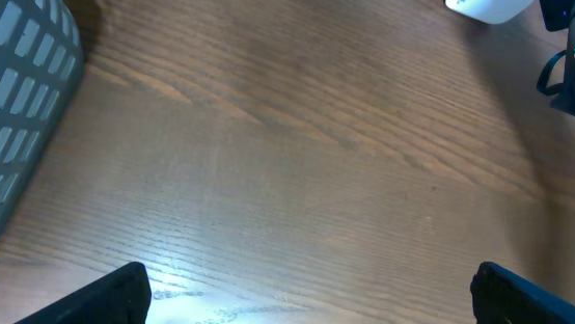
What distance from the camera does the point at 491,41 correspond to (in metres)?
0.410

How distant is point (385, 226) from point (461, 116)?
0.541ft

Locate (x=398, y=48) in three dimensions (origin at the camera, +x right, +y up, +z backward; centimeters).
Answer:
(13.0, 13.4, -38.8)

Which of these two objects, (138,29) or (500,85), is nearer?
(138,29)

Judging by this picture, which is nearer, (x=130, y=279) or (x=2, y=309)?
(x=130, y=279)

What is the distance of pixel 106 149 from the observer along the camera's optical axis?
335mm

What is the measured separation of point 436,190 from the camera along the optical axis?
39.0 centimetres

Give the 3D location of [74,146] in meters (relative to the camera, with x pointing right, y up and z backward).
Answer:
(-0.202, 0.014, -0.331)

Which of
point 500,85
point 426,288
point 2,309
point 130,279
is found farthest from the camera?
point 500,85

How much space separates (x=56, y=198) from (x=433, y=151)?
0.398 metres

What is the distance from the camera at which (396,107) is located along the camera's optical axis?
38.5 centimetres

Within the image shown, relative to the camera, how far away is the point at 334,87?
374mm

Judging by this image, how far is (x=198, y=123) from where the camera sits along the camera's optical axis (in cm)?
35.0

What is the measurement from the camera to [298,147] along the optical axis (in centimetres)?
36.5

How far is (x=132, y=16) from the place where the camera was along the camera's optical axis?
34.3 centimetres

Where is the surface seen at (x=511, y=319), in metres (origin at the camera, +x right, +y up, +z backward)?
(0.050, -0.035, -0.072)

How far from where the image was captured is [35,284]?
0.322 meters

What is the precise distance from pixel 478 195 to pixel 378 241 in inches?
5.62

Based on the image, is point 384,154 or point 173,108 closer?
point 173,108

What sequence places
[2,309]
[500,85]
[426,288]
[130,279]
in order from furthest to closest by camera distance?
[500,85], [426,288], [2,309], [130,279]

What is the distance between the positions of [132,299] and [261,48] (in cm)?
31.3

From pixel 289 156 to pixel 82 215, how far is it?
207mm

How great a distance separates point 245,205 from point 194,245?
6.4cm
